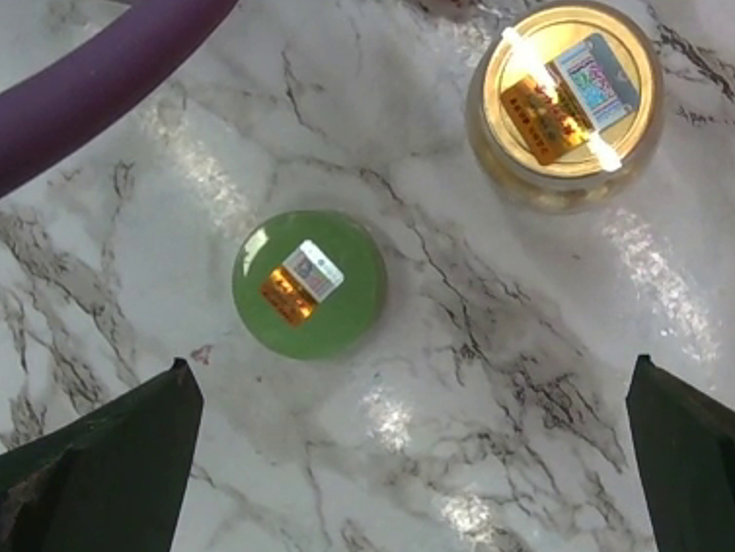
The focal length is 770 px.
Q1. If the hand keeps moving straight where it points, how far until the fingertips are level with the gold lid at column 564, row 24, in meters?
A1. 0.07 meters.

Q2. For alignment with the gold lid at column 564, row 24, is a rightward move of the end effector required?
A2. Yes.

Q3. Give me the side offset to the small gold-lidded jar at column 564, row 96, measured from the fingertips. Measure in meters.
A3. Right by 0.03 meters.

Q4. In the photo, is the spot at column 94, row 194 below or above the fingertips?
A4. Above.

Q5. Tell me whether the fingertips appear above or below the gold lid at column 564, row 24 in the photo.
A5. Below.

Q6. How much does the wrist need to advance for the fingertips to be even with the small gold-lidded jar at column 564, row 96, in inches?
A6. 2 inches.

